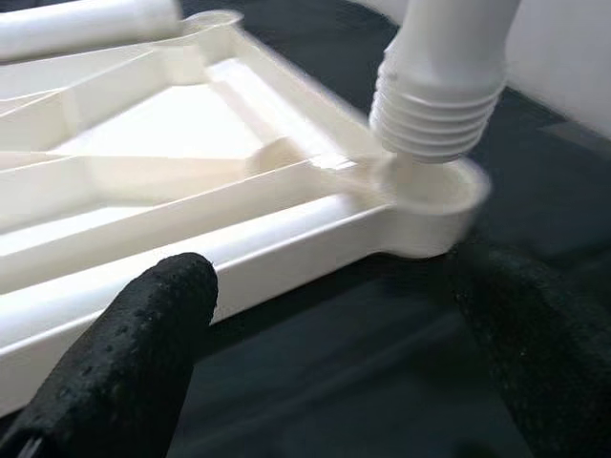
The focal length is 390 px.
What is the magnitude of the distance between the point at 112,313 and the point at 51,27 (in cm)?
34.3

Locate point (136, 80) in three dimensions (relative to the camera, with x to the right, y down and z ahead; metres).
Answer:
(-0.138, -0.123, 0.315)

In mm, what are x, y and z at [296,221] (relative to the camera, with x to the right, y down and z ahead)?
(-4, -4, 182)

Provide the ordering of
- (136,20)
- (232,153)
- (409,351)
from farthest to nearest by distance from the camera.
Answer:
(136,20) > (232,153) > (409,351)

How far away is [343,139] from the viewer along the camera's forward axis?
0.266m

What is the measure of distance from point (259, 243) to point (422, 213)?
80mm

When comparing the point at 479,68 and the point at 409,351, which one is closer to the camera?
the point at 479,68

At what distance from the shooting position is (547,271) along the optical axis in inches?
2.95

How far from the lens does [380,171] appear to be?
0.671 feet

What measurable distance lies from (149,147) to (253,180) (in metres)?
0.113

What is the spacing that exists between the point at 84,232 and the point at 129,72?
0.195m

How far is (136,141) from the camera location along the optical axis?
276 millimetres

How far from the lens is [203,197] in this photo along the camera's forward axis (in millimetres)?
190

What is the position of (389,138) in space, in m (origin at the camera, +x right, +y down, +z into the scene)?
(0.036, -0.040, 0.168)

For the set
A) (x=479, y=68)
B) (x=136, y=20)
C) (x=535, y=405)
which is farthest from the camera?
(x=136, y=20)

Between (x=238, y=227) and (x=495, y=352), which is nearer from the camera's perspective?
(x=495, y=352)

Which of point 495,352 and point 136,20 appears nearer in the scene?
point 495,352

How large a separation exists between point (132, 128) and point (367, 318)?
22.4cm

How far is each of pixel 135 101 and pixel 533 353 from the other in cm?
32.8

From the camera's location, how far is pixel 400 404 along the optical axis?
158 mm

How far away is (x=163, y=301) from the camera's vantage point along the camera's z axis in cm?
7.3

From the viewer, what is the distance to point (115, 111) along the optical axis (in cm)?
30.0

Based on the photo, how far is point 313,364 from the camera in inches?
6.66
